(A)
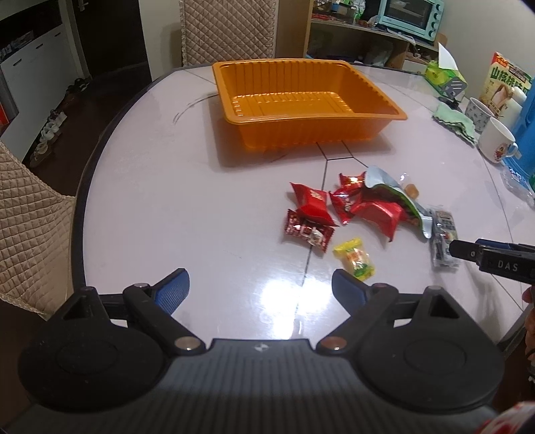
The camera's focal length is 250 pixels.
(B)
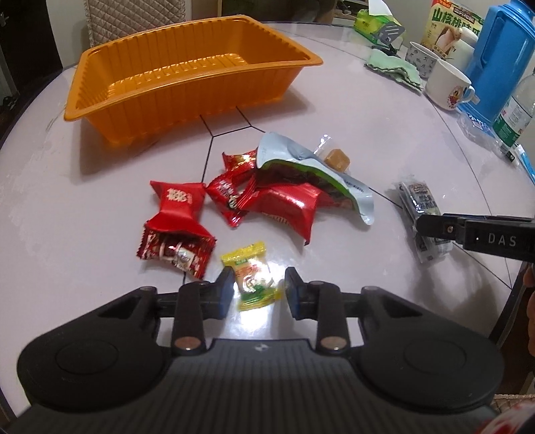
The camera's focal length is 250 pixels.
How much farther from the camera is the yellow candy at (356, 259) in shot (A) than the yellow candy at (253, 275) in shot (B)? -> 7.6 cm.
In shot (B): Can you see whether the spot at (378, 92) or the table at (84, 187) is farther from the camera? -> The spot at (378, 92).
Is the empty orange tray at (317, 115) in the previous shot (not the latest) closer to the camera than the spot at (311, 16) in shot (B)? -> Yes.
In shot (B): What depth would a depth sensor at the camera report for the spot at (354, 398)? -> 3.9 cm.
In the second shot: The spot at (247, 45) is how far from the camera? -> 33.5 cm.
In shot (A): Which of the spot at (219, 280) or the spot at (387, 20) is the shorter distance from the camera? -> The spot at (219, 280).
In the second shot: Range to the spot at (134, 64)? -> 29.7 cm.
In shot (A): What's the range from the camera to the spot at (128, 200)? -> 28.8 cm.
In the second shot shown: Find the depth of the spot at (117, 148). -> 23.1 cm.
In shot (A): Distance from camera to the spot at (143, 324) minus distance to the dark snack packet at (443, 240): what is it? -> -17.2 cm.
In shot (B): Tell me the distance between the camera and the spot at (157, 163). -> 22.5 cm.
